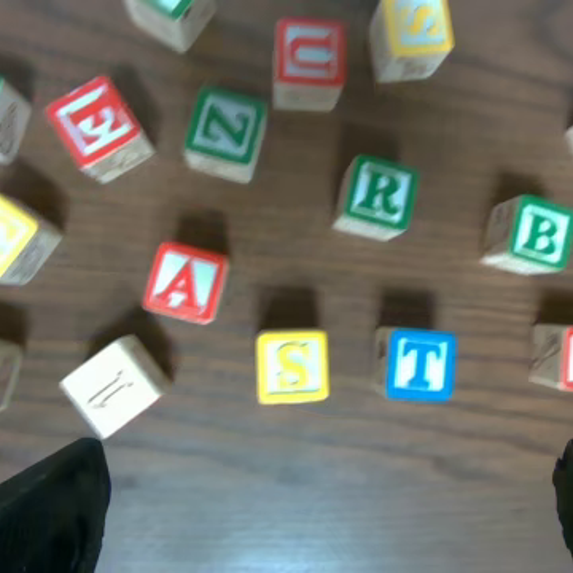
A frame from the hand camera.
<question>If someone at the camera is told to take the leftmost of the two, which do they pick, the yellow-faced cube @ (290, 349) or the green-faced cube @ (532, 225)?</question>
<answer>the yellow-faced cube</answer>
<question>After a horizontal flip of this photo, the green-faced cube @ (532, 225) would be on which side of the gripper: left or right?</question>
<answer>left</answer>
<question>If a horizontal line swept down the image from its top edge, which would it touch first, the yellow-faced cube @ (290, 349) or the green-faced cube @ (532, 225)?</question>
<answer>the green-faced cube</answer>
